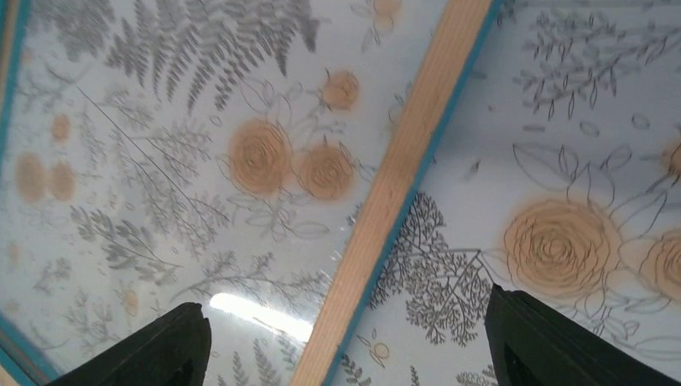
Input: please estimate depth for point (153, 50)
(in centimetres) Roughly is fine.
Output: 22 cm
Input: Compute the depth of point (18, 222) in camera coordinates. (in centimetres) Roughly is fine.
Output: 29 cm
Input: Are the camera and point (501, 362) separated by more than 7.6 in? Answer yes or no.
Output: No
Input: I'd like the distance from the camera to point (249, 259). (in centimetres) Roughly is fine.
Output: 20 cm
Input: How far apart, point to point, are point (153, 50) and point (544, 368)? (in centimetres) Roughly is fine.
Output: 25 cm
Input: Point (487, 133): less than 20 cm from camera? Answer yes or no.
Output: Yes
